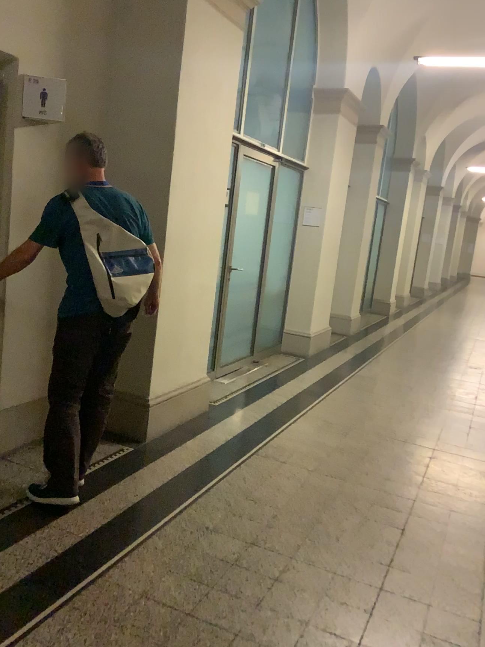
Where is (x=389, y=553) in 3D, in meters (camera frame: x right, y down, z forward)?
(0.69, 1.08, 2.85)

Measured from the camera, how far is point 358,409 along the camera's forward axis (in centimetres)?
501

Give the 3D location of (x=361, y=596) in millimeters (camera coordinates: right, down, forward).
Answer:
(487, 1117, 2499)

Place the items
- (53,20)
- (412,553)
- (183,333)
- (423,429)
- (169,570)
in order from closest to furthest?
1. (169,570)
2. (412,553)
3. (53,20)
4. (183,333)
5. (423,429)

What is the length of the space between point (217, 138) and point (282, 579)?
9.40ft

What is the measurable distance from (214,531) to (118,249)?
143 centimetres

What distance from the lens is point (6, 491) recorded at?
2.99 m

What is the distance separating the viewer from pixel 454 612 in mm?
2468

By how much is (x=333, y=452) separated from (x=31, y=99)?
2.84 meters

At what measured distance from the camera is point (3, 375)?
3359 mm

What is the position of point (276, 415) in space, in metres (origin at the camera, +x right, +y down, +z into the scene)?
(0.27, 0.72, 4.69)

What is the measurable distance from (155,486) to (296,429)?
1459 millimetres

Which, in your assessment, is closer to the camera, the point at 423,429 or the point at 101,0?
the point at 101,0

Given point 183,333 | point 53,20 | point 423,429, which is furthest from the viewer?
point 423,429

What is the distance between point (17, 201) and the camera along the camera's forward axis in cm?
321

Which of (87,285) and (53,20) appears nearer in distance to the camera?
(87,285)

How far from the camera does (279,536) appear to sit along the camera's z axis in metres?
2.89

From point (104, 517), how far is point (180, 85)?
8.41 feet

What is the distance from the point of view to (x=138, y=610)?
2246mm

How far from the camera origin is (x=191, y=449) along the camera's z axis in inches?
151

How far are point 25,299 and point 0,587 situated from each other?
164 cm

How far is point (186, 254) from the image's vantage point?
4.09m

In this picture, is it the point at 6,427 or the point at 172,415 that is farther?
the point at 172,415
